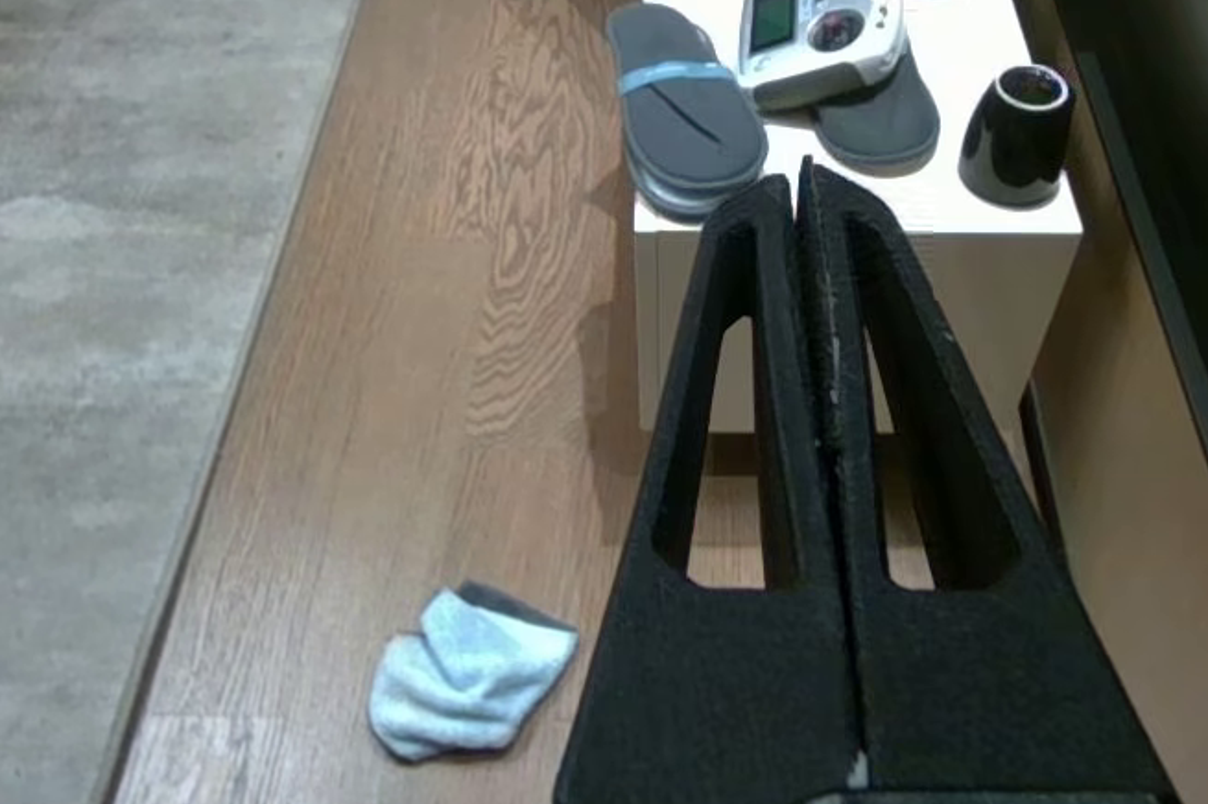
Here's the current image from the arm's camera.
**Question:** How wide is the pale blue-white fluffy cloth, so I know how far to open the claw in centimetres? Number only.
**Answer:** 14.1

